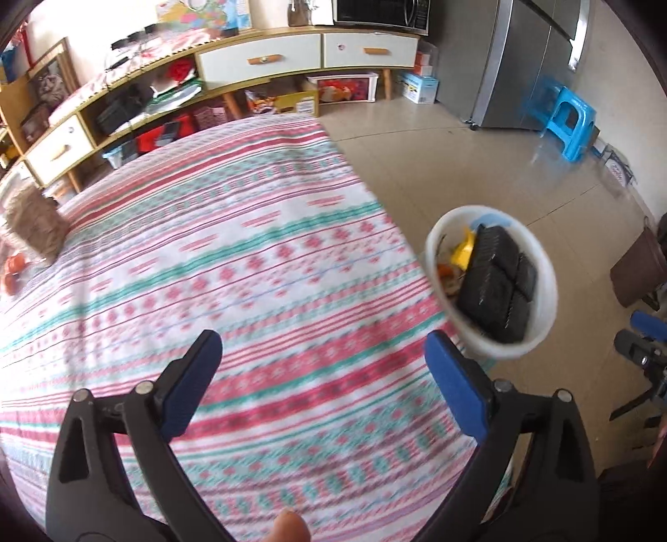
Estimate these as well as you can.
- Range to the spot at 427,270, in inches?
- 9.3 inches.
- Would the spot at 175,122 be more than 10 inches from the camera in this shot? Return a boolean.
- True
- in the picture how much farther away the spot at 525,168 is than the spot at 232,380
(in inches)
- 26.8 inches.
